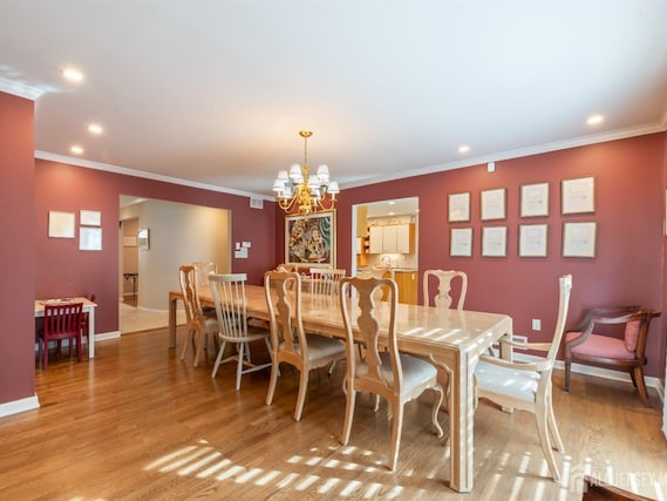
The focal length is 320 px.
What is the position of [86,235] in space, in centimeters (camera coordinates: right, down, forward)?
(-333, -21, 418)

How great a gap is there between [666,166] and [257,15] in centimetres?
370

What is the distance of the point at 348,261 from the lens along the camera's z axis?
18.4 feet

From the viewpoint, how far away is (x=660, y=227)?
315 cm

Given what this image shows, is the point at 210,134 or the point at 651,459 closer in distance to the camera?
the point at 651,459

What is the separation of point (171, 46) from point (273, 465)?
2.50 m

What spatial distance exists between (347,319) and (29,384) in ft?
8.23

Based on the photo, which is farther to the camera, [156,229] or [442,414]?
[156,229]

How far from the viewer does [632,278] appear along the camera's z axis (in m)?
3.26

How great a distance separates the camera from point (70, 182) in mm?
4039

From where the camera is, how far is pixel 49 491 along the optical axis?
1.56 m

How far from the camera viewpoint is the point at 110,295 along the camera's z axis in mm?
4427

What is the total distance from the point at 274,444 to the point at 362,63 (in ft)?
8.17

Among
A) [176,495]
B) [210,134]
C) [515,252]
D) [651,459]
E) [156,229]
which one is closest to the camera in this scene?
[176,495]

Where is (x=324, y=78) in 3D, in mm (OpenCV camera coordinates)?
(-71, -1193, 2233)

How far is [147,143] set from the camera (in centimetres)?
347

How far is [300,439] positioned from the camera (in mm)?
2094

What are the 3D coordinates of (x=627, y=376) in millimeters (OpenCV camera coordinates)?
(2819, 1206, 3243)

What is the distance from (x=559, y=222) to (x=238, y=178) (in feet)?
14.2

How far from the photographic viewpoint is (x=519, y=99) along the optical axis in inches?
103

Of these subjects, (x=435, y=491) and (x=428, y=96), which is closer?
(x=435, y=491)

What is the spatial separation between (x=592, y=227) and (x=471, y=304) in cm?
152

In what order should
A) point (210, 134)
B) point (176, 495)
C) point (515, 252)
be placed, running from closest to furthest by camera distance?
point (176, 495) < point (210, 134) < point (515, 252)
